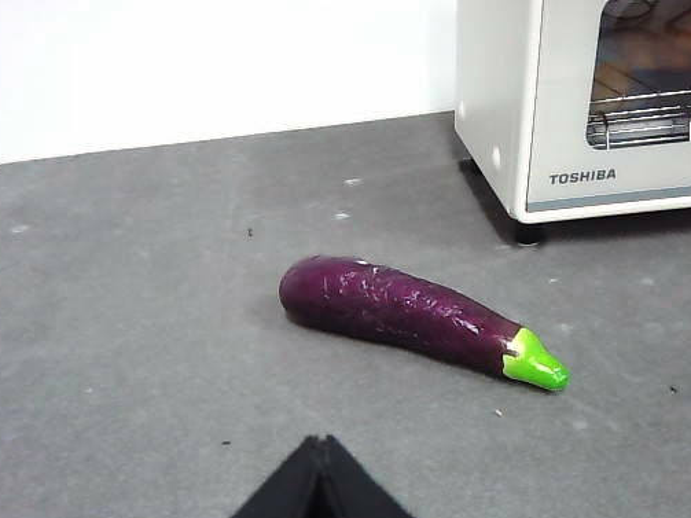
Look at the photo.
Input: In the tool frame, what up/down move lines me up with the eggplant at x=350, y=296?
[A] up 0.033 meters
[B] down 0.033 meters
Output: [B] down 0.033 meters
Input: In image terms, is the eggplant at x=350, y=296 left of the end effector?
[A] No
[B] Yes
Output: [A] No
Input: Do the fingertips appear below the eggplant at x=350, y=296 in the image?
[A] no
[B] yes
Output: [B] yes
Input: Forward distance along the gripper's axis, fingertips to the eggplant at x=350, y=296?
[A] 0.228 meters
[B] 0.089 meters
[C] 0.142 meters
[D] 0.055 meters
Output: [A] 0.228 meters
